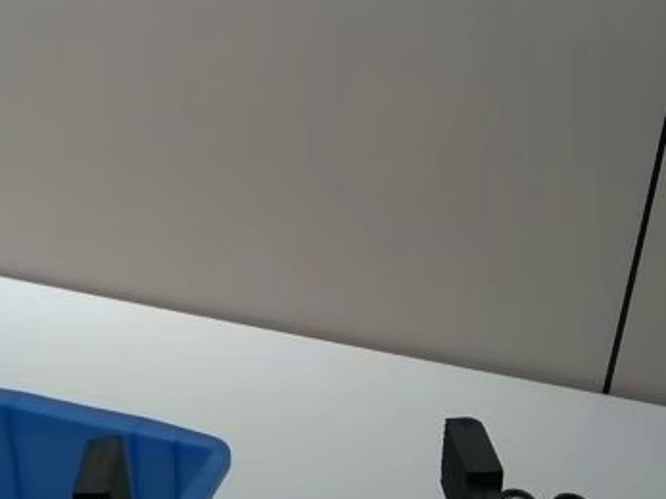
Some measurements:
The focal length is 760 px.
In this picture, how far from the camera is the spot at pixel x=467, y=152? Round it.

The depth is 55 centimetres.

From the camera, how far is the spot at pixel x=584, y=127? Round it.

Depth: 52 centimetres.

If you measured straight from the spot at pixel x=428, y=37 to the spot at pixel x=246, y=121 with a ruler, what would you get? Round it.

15 centimetres or so.

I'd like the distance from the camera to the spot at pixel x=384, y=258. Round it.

About 59 centimetres from the camera.

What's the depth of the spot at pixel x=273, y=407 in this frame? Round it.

I'd estimate 53 centimetres.

